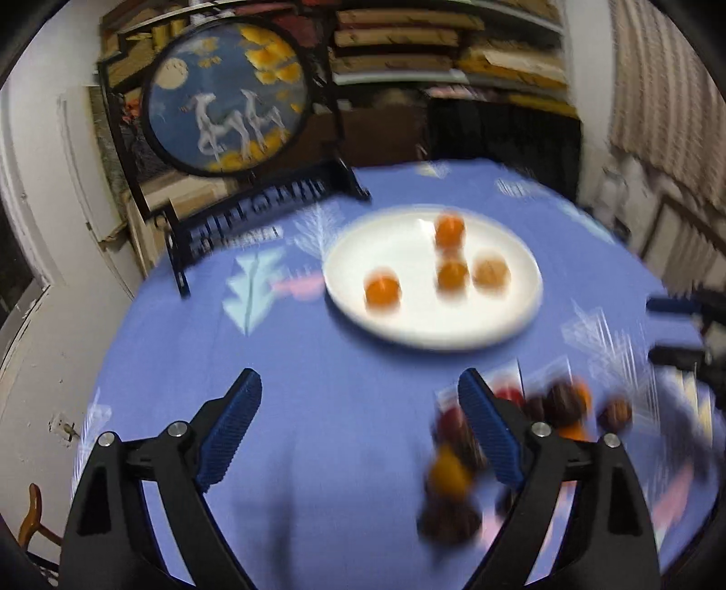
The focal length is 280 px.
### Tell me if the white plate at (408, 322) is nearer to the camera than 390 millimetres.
yes

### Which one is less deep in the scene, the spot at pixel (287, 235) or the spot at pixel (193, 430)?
the spot at pixel (193, 430)

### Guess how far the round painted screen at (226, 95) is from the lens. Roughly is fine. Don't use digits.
three hundred twenty-one millimetres

